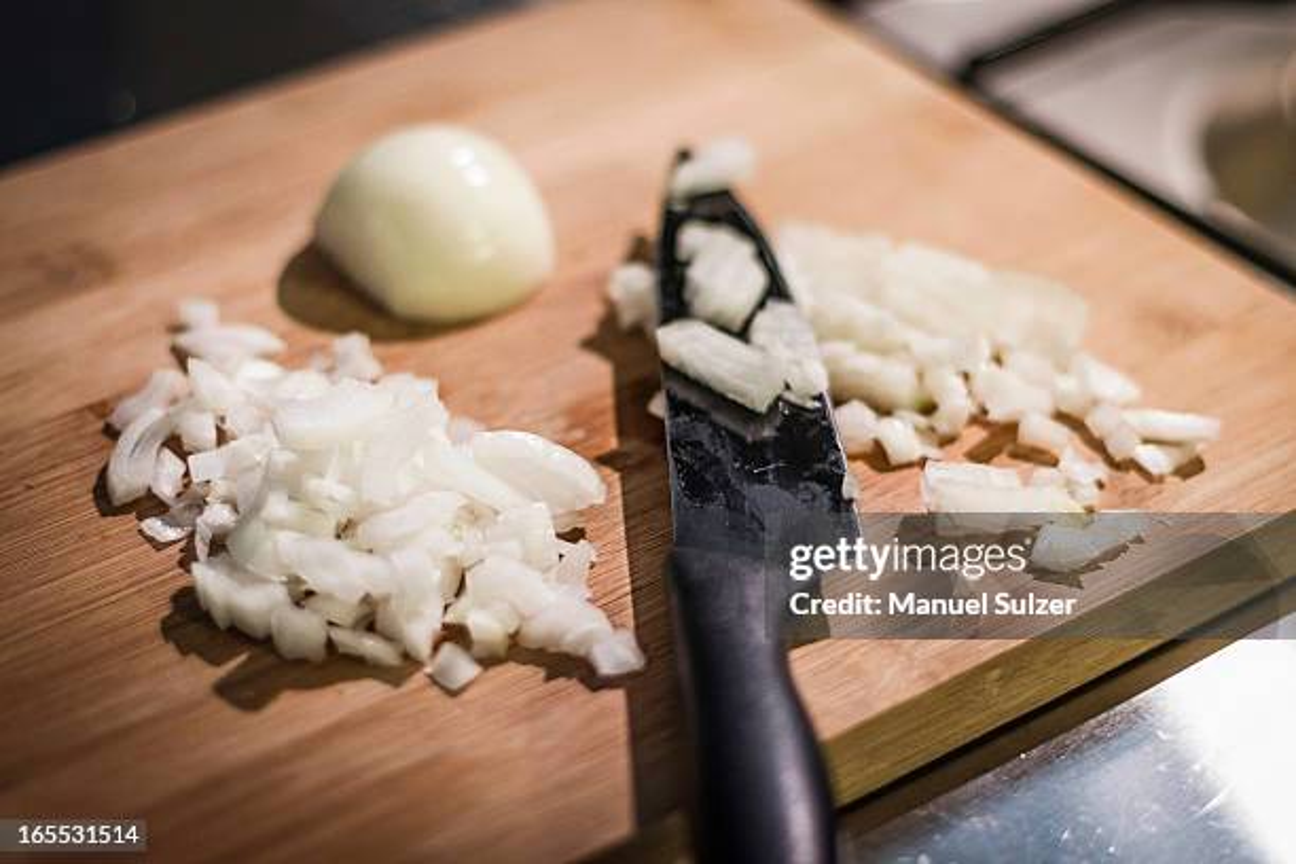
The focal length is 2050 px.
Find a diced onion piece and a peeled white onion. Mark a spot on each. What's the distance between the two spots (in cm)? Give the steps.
Diced onion piece: at (721, 363), depth ≈ 54.0 cm
Peeled white onion: at (437, 225), depth ≈ 58.0 cm
Gap in the image plane ≈ 8.9 cm
Depth gap = 58.0 - 54.0 = 4.0 cm
Total distance = √(gap in the image plane² + depth gap²) = √(8.9² + 4.0²) = 9.8 cm
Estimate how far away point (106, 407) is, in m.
0.564
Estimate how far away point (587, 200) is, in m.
0.636
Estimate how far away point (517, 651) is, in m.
0.494
